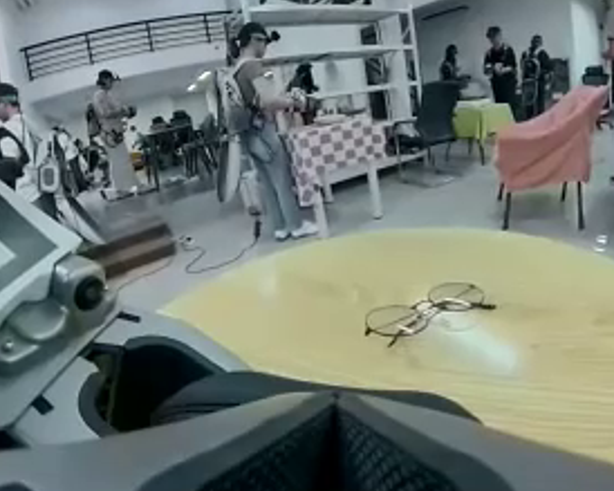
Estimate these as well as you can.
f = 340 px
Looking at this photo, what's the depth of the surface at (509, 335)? 25.8 cm.
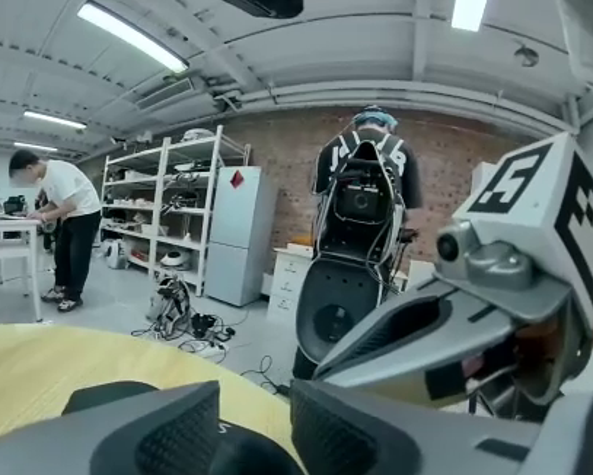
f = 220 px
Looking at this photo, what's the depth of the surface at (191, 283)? 248.8 cm.
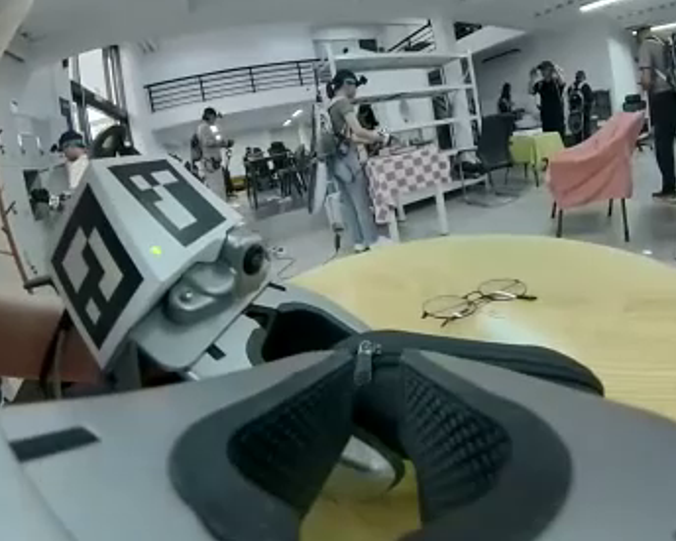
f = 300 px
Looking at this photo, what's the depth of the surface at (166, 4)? 224.4 cm.
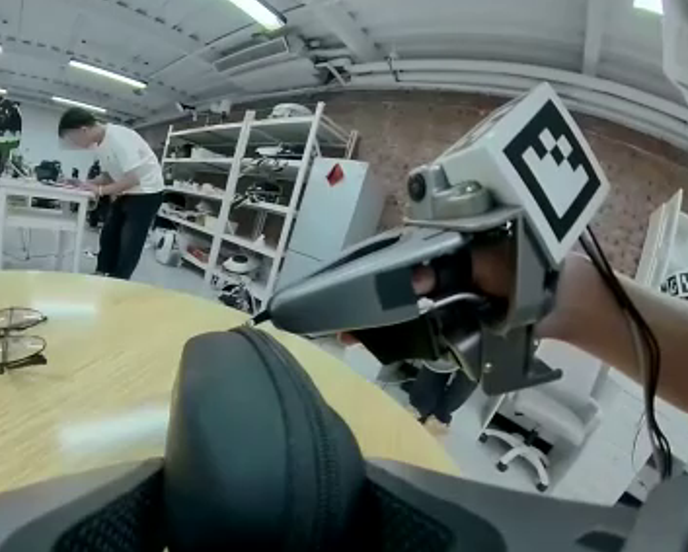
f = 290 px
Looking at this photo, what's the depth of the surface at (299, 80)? 313.8 cm.
